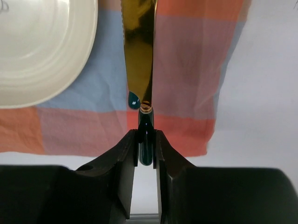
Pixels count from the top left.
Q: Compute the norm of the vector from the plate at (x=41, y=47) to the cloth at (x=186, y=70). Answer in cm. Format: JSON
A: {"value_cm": 14.1}
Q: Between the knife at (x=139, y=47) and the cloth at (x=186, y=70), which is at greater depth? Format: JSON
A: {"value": "cloth"}
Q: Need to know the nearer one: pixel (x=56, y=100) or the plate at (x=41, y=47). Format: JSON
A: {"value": "plate at (x=41, y=47)"}
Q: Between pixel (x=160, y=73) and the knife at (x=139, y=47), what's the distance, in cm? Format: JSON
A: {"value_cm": 6.9}
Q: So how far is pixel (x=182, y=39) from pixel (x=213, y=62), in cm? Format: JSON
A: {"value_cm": 3.9}
